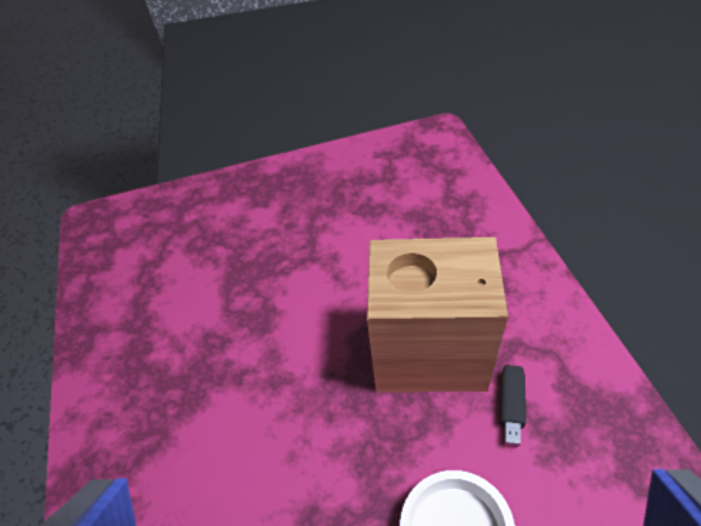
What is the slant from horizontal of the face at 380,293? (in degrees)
about 0°
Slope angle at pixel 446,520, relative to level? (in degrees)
about 0°
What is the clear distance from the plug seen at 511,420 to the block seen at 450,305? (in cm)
about 0.7 cm
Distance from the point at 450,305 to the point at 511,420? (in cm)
about 8.4 cm
